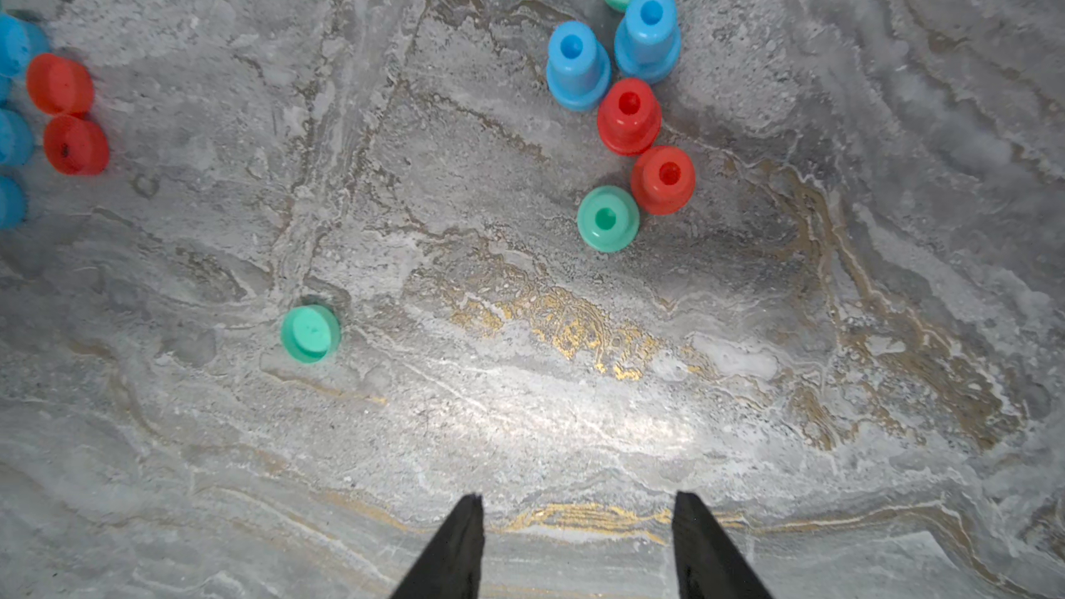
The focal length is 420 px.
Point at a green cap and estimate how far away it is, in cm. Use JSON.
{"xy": [310, 333], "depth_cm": 20.6}
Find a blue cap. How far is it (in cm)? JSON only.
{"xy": [577, 65], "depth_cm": 14.7}
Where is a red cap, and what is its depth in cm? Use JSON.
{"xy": [631, 114], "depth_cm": 14.9}
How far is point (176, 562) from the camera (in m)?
0.231
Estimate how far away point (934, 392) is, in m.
0.183
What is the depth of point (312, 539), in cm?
22.1
